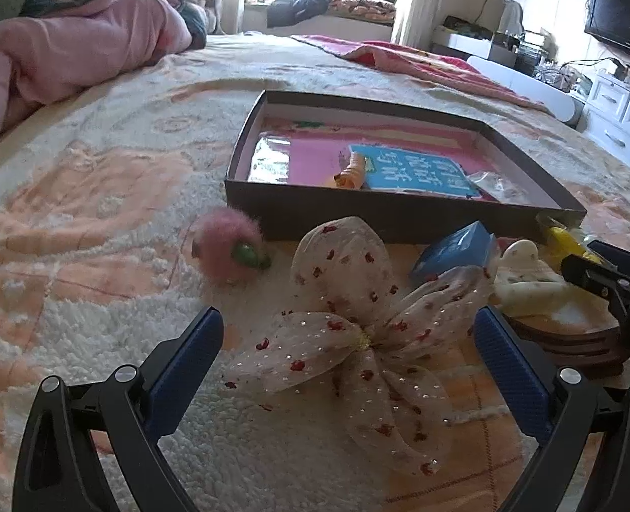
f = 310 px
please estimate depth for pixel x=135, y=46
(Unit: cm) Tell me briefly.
52.6 cm from the camera.
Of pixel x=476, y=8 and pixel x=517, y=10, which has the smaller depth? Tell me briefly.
That would be pixel x=517, y=10.
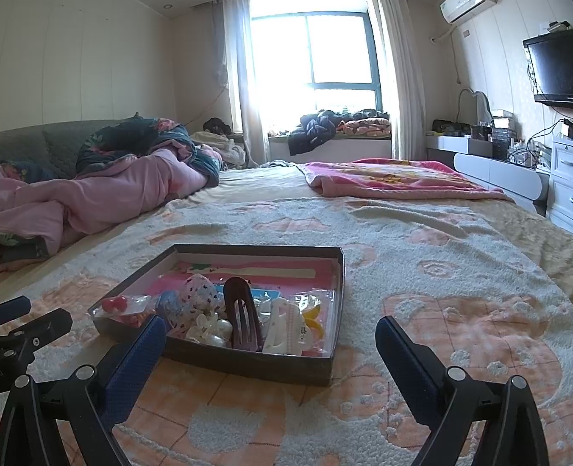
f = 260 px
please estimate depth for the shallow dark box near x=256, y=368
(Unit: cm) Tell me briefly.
20.5 cm from the camera.
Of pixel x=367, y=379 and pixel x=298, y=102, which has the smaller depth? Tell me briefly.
That would be pixel x=367, y=379.
